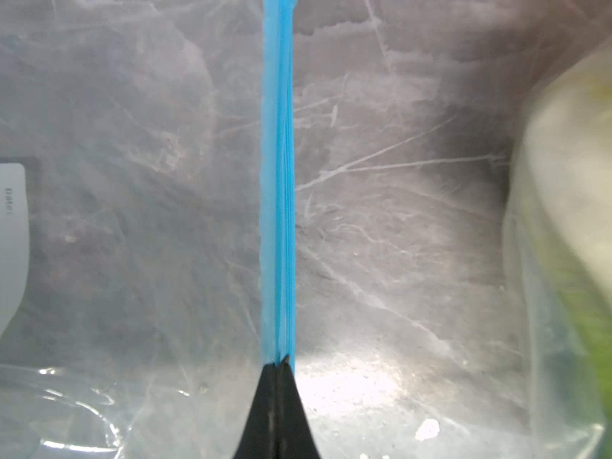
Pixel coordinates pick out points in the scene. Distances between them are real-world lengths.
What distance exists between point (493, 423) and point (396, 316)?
0.071 meters

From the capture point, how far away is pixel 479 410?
142 millimetres

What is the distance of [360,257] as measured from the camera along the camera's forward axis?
13.9 centimetres

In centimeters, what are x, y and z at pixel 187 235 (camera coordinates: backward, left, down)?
(-13.1, 6.4, 0.3)

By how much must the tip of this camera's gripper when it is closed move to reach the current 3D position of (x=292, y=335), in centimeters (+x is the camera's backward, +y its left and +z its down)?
(-4.0, -0.2, 0.1)

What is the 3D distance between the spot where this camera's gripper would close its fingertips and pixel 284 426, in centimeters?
3.0

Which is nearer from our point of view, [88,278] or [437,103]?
[88,278]

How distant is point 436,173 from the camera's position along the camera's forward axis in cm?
14.4

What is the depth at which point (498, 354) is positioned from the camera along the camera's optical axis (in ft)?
0.472

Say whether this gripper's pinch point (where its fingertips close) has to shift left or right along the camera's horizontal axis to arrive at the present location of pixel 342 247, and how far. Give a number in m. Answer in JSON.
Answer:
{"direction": "right", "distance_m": 0.028}

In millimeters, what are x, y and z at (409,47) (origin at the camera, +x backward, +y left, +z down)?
(-146, -55, -92)

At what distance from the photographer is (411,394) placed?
5.48 inches

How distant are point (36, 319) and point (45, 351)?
0.017 metres

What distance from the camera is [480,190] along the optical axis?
0.146m

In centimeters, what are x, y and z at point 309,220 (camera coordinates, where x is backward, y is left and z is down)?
(-13.8, -0.1, -0.5)

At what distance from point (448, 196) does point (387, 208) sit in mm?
33

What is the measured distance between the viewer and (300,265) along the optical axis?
5.37 inches

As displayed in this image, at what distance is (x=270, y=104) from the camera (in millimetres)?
138

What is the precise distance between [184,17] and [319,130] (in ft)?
0.311

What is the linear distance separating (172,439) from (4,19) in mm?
234

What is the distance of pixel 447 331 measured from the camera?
0.142 meters

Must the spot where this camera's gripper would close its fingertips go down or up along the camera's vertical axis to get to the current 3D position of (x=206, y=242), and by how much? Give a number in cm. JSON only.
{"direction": "up", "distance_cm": 4.5}

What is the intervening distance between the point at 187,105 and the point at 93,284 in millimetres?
103
